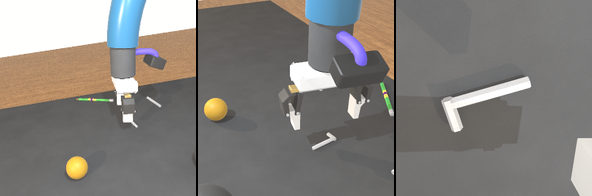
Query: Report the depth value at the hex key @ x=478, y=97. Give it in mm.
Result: 147 millimeters
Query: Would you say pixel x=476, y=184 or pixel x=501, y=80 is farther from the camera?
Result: Pixel x=476, y=184
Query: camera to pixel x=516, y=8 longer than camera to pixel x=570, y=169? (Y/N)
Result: N
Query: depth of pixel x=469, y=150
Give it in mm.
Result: 166 millimeters
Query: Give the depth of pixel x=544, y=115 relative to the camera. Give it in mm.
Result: 162 millimeters
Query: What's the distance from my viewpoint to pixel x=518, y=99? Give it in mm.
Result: 157 millimeters
